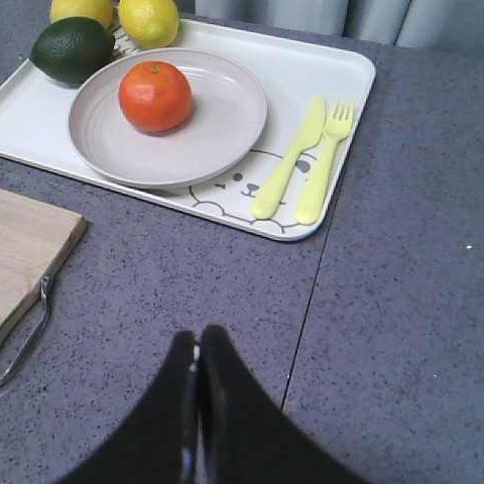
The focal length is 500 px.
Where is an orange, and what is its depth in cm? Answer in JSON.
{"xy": [154, 97], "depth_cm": 46.4}
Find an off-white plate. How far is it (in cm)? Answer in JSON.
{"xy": [220, 127], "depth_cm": 50.8}
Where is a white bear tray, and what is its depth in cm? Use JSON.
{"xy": [321, 81], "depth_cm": 53.9}
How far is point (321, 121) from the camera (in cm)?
49.9
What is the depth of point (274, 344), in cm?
37.3
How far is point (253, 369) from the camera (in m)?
0.36
